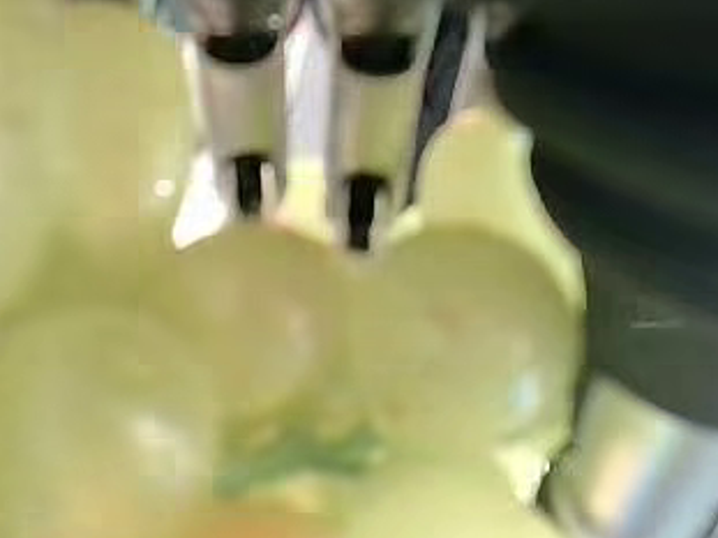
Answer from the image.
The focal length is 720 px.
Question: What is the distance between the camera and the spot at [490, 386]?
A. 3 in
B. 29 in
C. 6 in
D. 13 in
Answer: A

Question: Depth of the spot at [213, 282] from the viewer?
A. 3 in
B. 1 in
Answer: A

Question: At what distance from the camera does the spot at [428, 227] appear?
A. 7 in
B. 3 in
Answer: B

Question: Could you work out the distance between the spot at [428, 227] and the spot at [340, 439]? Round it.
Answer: 1 in

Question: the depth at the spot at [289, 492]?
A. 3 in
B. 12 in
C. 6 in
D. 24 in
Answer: A

